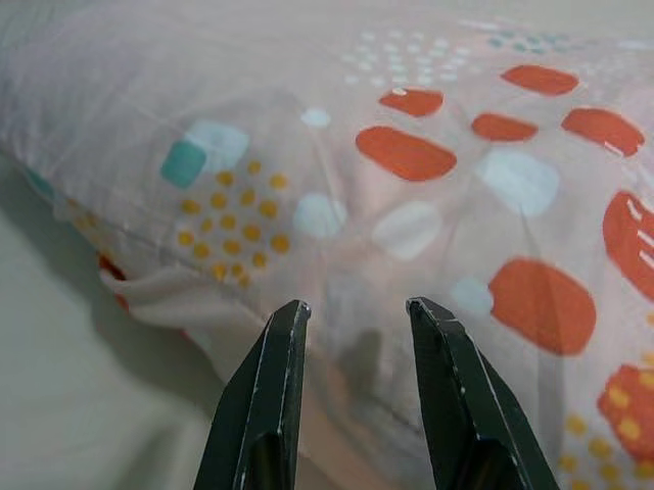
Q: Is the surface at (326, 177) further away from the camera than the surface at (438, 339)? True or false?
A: True
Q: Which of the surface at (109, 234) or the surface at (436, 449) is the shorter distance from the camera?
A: surface at (436, 449)
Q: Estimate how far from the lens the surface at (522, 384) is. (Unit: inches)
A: 4.3
